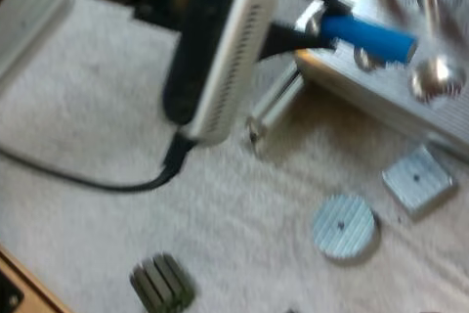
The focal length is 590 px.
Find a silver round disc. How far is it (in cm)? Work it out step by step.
Pixel: (345, 232)
Edges: (313, 229), (377, 229)
Size in pixels = 377 - 313 = 64 px
Actual size ≈ 4.9 cm
Distance = focal length × actual size / size in pixels = 590 × 4.9 / 64 = 45.2 cm
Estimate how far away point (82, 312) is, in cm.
53.2
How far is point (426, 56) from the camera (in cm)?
44.7
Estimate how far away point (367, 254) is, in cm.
46.3
